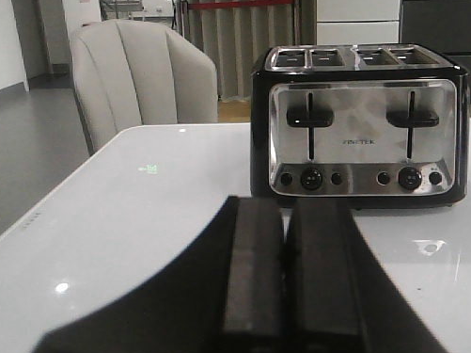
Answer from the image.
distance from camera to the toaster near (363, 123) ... 53.5 centimeters
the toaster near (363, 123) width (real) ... 25.0 centimeters
